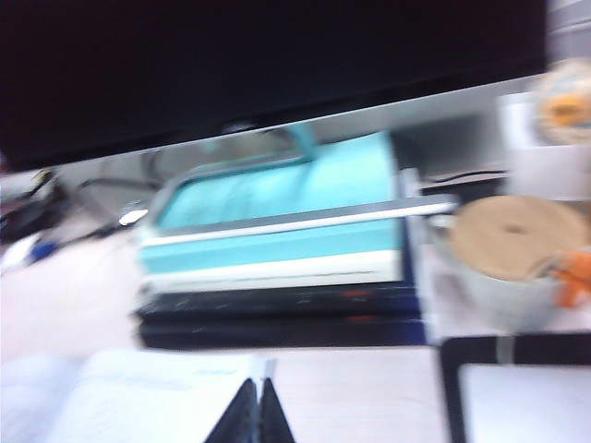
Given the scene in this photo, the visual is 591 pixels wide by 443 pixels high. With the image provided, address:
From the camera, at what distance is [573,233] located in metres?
0.320

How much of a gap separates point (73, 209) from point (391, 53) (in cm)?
63.5

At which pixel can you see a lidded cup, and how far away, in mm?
[512,250], 325 mm

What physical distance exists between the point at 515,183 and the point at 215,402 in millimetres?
328

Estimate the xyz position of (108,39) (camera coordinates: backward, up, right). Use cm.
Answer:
(-35.1, 15.1, -16.0)

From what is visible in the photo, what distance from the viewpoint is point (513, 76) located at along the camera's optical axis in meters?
0.333

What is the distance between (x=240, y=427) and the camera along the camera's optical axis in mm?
80

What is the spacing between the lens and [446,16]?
1.037 ft

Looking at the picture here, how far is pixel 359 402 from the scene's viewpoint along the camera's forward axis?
0.339 metres

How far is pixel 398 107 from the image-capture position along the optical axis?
20.99 inches

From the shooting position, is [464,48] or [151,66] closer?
[464,48]

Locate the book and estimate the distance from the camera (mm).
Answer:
[139, 398], 366 mm

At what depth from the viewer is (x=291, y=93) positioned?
0.363 meters

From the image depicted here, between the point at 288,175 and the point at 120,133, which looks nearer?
the point at 120,133

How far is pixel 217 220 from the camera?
0.430 metres

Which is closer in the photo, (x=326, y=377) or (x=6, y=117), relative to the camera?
(x=326, y=377)

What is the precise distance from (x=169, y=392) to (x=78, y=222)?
1.497 ft

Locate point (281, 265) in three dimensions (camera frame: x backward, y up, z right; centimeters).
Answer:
(-38.9, -4.2, -1.8)

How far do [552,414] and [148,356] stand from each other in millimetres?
333
